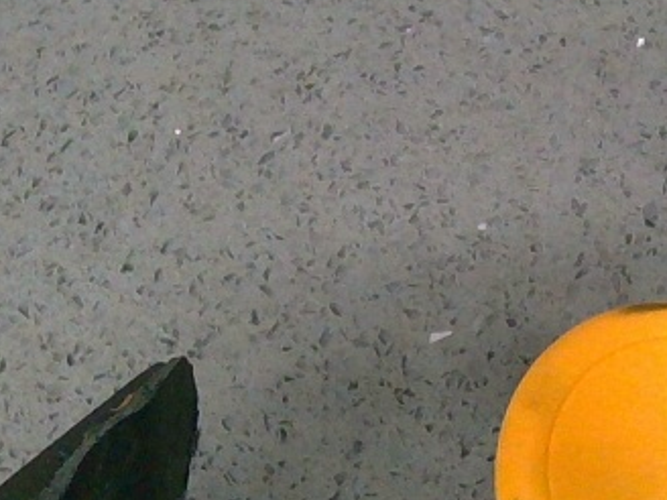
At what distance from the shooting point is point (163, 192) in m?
0.193

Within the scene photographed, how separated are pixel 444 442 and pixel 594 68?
0.313ft

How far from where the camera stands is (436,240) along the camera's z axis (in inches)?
6.94

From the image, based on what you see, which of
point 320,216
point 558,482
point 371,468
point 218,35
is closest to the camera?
point 558,482

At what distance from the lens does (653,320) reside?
0.287 ft

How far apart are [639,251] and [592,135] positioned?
3.0 cm

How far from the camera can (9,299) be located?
0.617 feet

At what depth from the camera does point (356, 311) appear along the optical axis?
0.173 m

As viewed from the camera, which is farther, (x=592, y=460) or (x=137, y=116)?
(x=137, y=116)

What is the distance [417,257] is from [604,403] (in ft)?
0.303

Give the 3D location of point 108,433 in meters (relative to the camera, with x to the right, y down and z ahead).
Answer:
(-0.022, 0.018, 0.086)

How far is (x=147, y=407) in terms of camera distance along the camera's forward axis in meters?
0.090

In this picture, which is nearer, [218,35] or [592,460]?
[592,460]

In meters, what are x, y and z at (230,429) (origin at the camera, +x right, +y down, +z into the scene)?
(-0.020, 0.036, 0.168)

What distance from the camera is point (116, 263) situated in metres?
0.187

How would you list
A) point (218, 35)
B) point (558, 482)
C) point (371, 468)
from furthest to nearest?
1. point (218, 35)
2. point (371, 468)
3. point (558, 482)

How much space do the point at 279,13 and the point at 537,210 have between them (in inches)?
3.37

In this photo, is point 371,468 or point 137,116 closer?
point 371,468

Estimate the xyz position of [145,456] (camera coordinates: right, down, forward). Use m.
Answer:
(-0.019, 0.021, 0.089)

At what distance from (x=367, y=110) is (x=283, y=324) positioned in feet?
0.181

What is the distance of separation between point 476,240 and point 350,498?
0.193 feet

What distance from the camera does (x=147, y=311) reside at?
18.1 cm

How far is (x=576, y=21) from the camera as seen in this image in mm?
194
